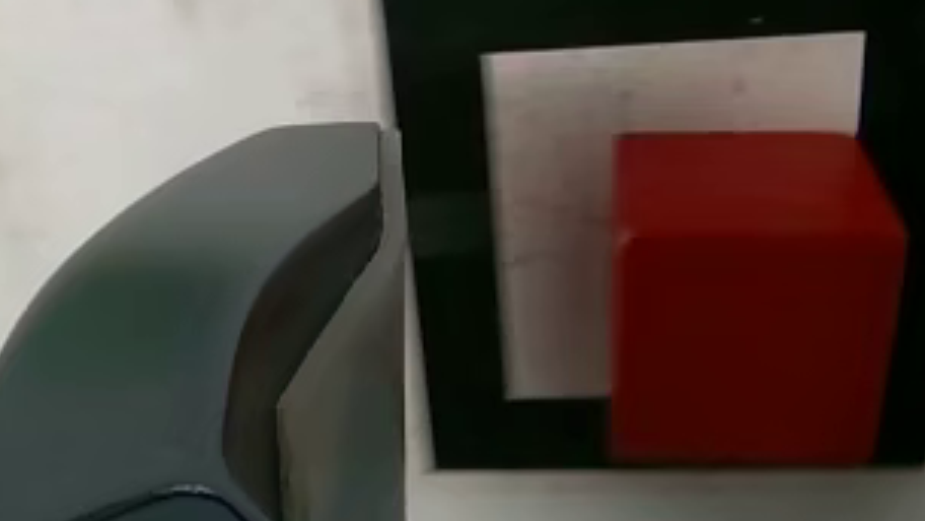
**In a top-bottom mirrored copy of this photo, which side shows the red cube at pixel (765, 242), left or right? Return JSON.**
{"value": "right"}

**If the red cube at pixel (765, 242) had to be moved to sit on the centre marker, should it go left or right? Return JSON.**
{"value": "left"}

